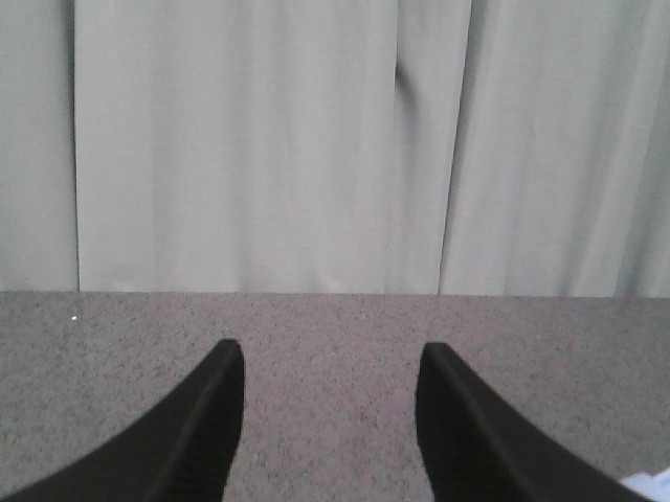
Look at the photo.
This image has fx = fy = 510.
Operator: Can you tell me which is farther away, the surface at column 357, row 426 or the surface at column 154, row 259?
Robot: the surface at column 154, row 259
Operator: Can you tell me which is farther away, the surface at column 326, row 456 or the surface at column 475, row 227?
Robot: the surface at column 475, row 227
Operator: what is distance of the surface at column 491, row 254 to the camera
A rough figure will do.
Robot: around 669 mm
